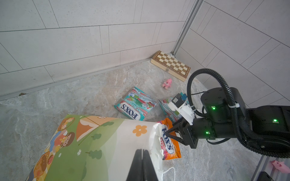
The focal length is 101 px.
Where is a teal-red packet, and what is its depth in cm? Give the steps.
Location: (136, 104)
Edges: (125, 96), (147, 114)
Apparent span = √((147 − 125)² + (114 − 96)²) = 28 px
True span ≈ 12.1 cm
Distance = focal length × true span ÷ apparent span = 101 × 12.1 ÷ 28 = 43.6 cm
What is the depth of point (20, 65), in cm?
35.7
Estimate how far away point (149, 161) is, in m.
0.075
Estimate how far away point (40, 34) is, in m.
0.328
